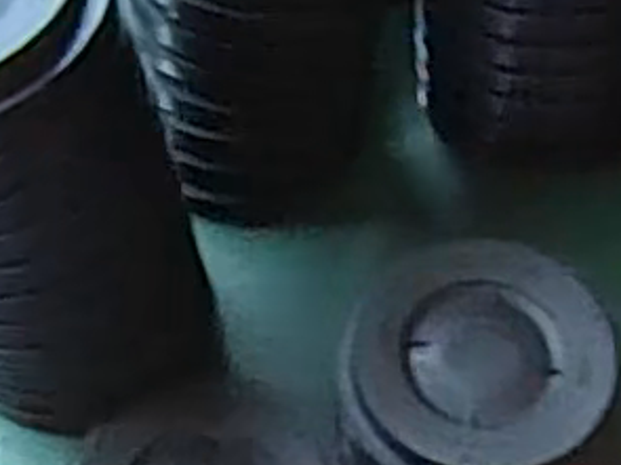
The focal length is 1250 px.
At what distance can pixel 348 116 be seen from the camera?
24.11 inches

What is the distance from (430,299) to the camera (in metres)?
0.542

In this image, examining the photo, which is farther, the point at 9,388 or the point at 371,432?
the point at 9,388

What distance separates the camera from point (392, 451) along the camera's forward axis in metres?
0.514

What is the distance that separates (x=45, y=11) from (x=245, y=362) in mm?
238

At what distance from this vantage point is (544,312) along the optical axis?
0.538 meters

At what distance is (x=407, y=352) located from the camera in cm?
53.3

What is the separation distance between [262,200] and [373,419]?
0.148 meters

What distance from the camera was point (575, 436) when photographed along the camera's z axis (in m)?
0.509

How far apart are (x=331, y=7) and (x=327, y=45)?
1.9 cm

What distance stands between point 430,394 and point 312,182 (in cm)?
14.2

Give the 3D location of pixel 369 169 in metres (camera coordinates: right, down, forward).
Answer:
(0.029, -0.031, 0.620)

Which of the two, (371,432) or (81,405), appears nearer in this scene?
(371,432)

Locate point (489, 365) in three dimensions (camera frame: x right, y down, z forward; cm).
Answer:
(7.6, 5.6, 52.9)

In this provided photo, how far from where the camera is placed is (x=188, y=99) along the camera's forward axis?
60.8cm

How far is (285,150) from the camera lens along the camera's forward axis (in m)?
0.615

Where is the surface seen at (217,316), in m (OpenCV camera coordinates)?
(-0.045, 0.041, 0.611)

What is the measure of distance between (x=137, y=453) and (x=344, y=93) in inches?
7.74

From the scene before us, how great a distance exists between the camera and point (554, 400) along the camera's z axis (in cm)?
51.8

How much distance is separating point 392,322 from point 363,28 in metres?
0.150
